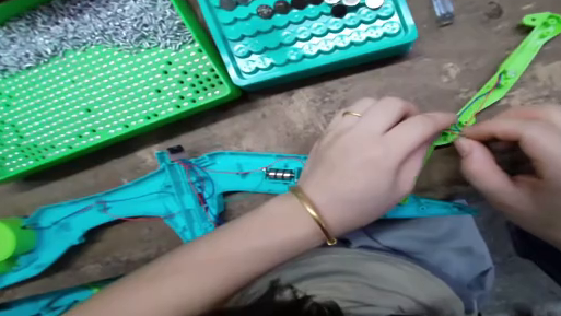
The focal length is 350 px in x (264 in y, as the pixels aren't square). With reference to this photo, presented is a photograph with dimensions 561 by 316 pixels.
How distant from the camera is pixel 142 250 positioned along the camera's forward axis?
1.106 ft

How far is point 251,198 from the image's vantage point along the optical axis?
30.4 centimetres

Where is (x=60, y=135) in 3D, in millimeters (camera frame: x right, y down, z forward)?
(-182, -25, 318)

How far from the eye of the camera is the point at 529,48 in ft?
0.706

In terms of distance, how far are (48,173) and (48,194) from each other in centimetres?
2.6

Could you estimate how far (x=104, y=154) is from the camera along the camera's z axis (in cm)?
32.2

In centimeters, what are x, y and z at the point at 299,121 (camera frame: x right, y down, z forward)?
(1.7, -3.8, 27.4)

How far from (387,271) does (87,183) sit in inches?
11.76

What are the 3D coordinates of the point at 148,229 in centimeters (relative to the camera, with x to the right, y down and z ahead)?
(-11.3, 8.3, 32.8)

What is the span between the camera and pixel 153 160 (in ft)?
1.025

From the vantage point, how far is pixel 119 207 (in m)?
0.316

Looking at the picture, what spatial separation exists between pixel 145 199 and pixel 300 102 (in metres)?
0.168

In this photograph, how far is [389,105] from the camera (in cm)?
20.5

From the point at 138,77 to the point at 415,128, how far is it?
221mm

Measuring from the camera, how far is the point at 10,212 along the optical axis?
0.363 metres

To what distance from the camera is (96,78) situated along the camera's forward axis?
29.8cm
